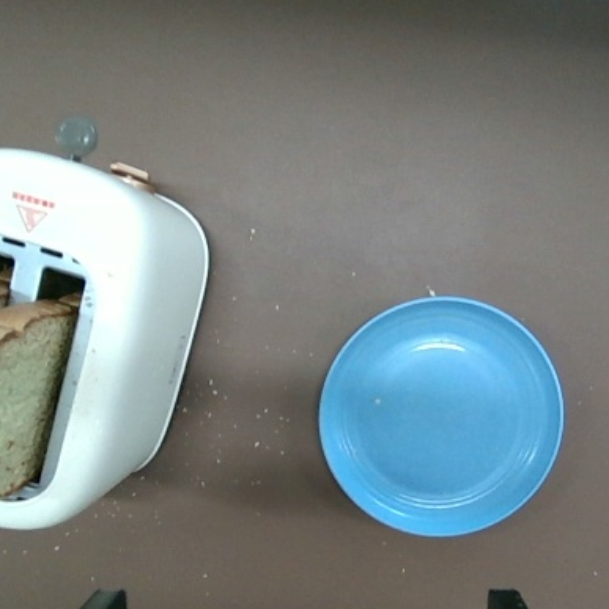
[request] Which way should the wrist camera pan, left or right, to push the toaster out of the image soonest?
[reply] Right
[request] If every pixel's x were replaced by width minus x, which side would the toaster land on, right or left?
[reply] Right
